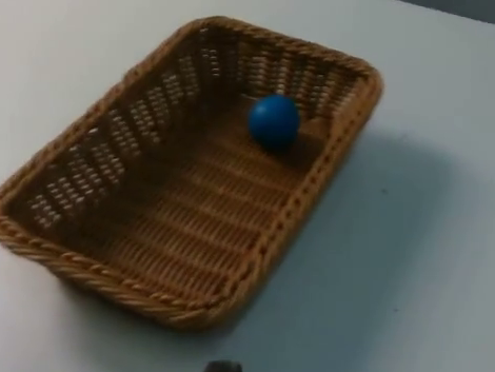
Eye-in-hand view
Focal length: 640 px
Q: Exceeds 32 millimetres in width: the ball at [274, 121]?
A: Yes
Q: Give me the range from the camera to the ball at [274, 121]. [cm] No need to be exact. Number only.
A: 54
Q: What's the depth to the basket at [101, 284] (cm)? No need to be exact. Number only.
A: 40
